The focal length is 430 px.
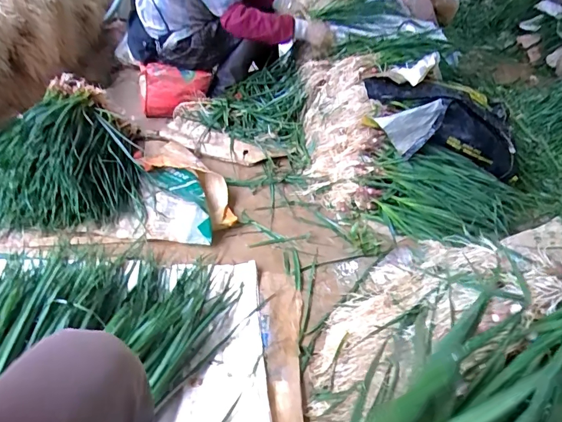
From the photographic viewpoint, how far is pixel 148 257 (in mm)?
1092

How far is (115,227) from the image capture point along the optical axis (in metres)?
1.137

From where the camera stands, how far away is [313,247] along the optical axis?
1.170 meters

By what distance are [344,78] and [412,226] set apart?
0.471m

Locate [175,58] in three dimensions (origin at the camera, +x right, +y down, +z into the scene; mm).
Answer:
(-349, -507, 1422)

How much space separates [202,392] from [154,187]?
69.1 cm

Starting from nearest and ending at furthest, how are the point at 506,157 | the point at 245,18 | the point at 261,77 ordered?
the point at 245,18, the point at 506,157, the point at 261,77

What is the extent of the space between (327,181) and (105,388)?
964 millimetres

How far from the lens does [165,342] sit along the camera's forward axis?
83.6 cm

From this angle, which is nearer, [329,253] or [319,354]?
[319,354]

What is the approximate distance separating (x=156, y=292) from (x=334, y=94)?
2.530 ft

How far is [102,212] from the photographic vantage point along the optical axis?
121.2 centimetres

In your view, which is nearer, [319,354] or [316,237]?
[319,354]

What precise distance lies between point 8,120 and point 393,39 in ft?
4.099

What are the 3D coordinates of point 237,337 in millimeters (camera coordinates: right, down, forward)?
(-93, 268, 911)

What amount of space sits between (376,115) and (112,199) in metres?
0.784

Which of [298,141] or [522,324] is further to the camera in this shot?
[298,141]

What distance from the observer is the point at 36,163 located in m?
1.245

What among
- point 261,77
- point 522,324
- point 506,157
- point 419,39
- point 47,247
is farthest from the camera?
point 261,77

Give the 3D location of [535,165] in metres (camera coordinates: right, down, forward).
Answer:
(0.938, -0.166, 1.579)

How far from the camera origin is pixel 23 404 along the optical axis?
1.208 feet

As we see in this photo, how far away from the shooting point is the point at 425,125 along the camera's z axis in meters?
1.222

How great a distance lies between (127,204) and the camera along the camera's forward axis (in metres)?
1.258
